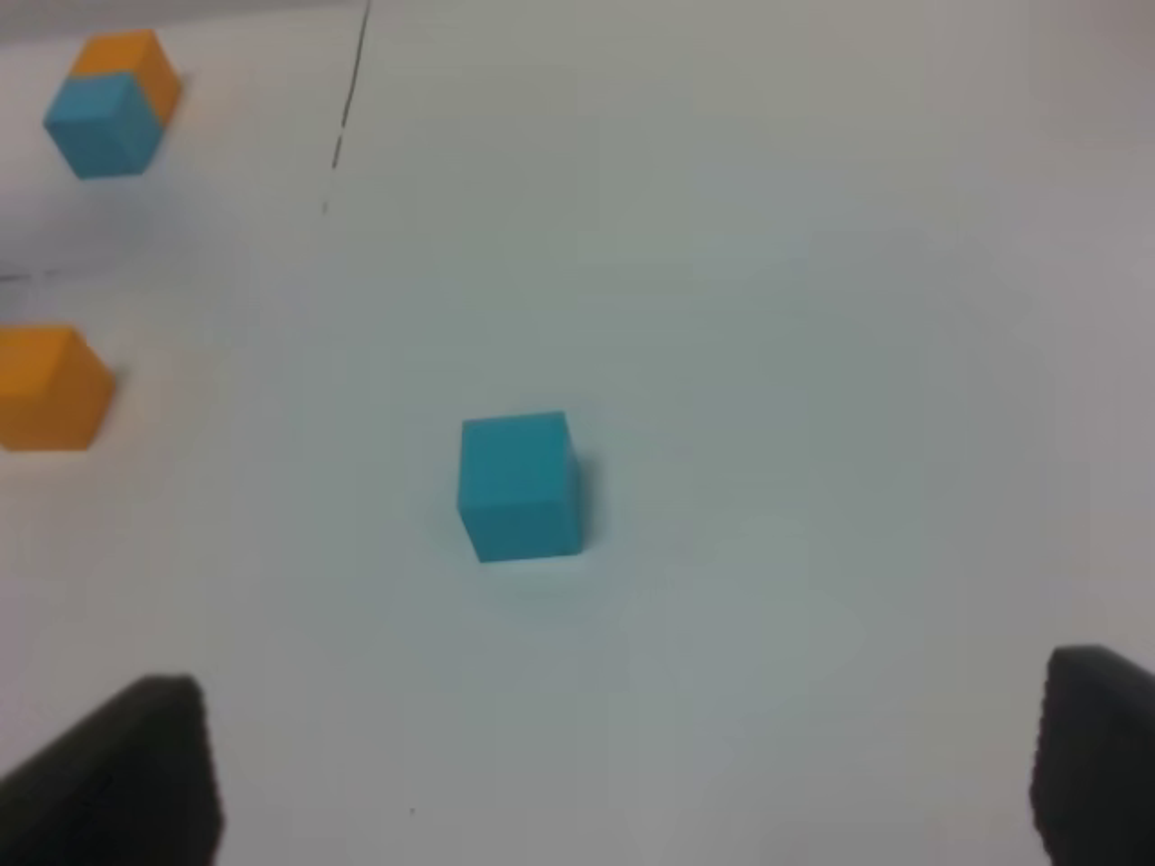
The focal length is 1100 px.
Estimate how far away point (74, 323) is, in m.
0.52
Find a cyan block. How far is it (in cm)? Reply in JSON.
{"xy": [520, 484], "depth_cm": 39.2}
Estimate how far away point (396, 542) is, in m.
0.43
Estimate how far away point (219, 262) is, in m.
0.54
